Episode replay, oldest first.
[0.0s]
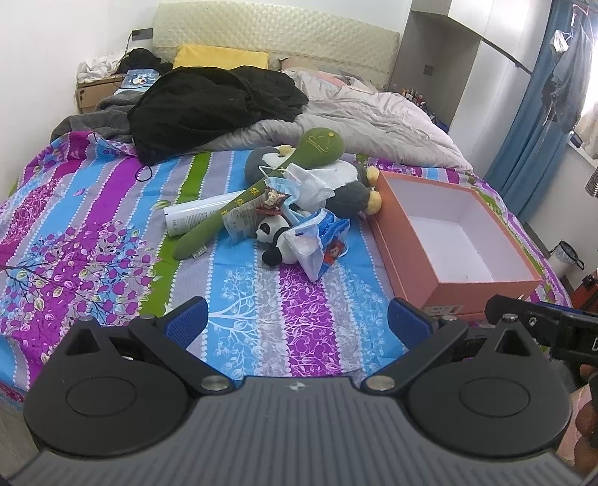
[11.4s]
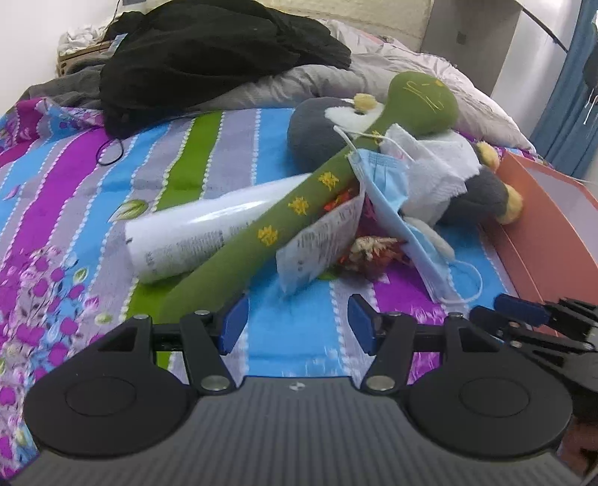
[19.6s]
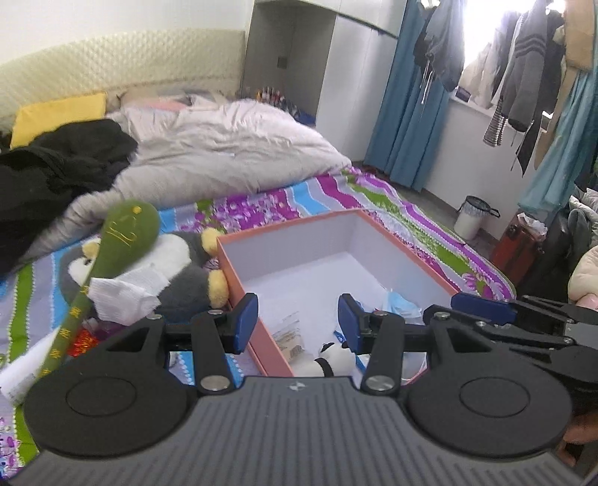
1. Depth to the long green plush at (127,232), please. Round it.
Approximately 0.4 meters
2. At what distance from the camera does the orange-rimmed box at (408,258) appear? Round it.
Approximately 0.5 meters
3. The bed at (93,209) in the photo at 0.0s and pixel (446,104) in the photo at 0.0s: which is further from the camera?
Pixel (446,104) in the photo at 0.0s
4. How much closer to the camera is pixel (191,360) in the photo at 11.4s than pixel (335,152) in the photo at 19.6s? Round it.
1.1 meters
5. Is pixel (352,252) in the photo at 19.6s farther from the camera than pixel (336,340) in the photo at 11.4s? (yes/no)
Yes
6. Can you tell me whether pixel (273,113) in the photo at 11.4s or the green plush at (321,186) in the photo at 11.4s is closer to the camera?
The green plush at (321,186) in the photo at 11.4s
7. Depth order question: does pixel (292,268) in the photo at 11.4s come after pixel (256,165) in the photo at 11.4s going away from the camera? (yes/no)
No
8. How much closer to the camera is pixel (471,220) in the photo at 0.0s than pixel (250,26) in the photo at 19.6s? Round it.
0.9 meters
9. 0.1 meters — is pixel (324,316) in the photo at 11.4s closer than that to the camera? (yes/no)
No
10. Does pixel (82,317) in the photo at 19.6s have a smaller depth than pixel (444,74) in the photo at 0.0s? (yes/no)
Yes
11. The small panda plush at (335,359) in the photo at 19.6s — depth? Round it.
Approximately 0.4 meters
